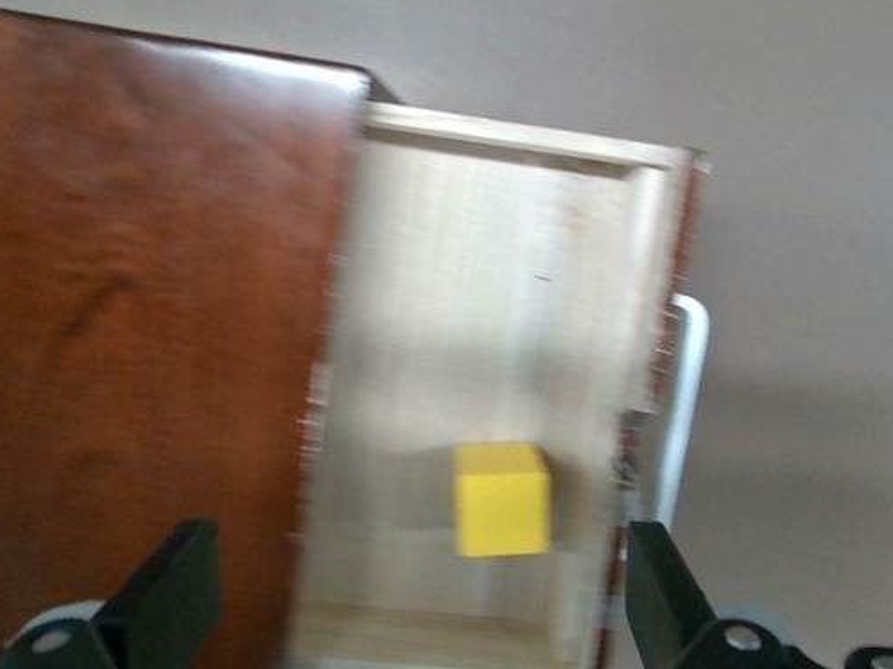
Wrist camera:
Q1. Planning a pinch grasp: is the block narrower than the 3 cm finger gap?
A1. No

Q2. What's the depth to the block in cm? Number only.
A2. 39.3

